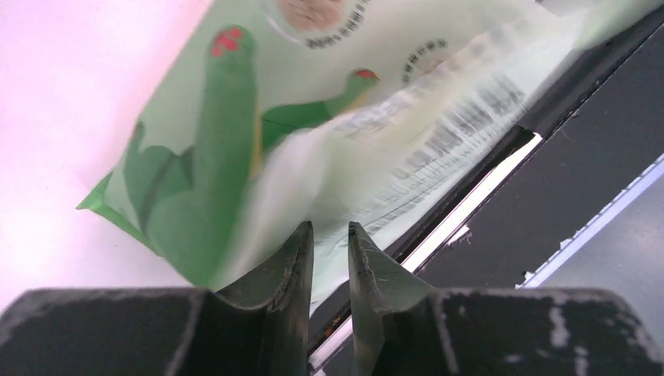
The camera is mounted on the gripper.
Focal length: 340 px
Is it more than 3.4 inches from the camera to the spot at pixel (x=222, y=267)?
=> yes
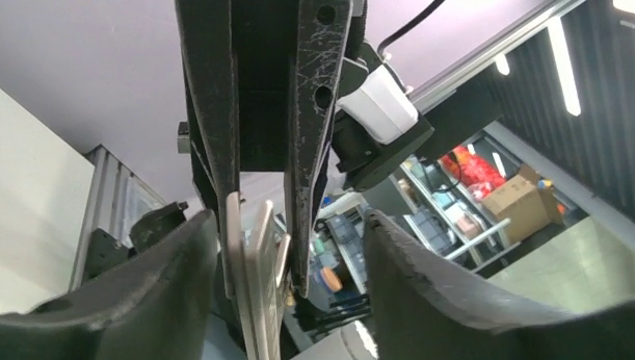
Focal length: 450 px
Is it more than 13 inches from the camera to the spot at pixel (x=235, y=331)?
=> yes
